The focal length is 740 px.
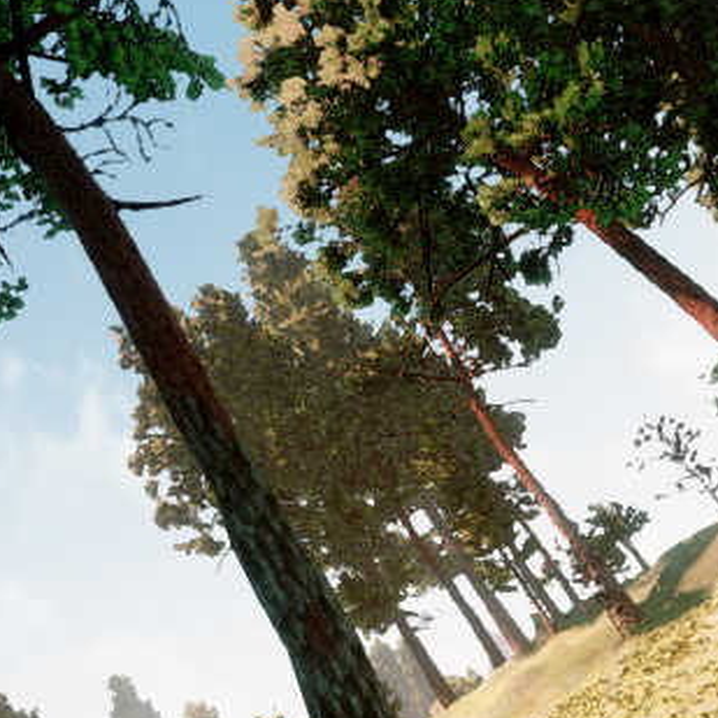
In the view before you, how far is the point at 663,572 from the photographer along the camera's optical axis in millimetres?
45806

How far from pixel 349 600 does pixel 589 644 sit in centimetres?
1980

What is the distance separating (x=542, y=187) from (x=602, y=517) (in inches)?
1477

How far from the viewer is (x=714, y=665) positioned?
90.0ft

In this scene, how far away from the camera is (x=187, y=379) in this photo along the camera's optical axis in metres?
6.43

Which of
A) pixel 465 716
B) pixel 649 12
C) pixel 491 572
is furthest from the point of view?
pixel 491 572

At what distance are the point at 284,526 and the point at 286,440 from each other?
57.2 m

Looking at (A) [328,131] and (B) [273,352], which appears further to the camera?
(B) [273,352]

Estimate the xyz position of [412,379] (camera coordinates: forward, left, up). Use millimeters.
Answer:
(53276, -3194, -1883)

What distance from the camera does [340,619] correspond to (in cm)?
553

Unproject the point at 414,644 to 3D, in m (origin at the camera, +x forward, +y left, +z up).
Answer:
(59.93, -4.39, -23.68)

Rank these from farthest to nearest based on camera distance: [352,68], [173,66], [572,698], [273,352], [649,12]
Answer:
[273,352] → [572,698] → [649,12] → [352,68] → [173,66]

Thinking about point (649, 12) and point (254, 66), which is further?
point (649, 12)

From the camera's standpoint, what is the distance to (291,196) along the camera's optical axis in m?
20.4

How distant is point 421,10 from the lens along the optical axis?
2675cm

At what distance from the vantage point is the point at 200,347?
69.8 m

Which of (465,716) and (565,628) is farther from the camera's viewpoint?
(565,628)

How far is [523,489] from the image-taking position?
65.0m

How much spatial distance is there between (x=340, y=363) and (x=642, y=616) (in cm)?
3535

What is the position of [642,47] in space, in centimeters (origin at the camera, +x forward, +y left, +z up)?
(3152, -955, 1060)

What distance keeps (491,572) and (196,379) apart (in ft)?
157

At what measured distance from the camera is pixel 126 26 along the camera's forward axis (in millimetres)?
6478

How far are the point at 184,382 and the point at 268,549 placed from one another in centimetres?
170
